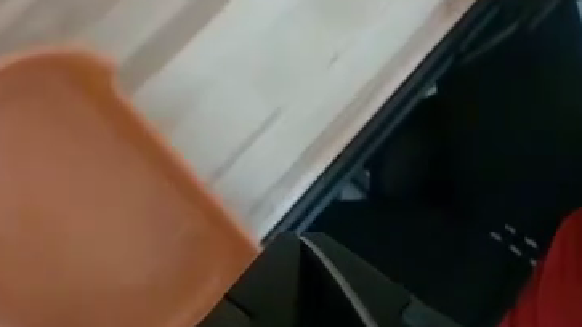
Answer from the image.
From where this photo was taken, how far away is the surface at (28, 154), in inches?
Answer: It's 9.3in away.
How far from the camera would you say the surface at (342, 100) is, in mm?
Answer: Roughly 331mm from the viewpoint.
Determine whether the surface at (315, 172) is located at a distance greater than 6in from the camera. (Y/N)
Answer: Y
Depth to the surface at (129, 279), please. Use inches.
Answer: 11.1in or so.
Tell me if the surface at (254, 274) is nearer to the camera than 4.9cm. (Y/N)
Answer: N
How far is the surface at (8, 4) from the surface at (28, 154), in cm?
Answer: The distance is about 6.8cm.
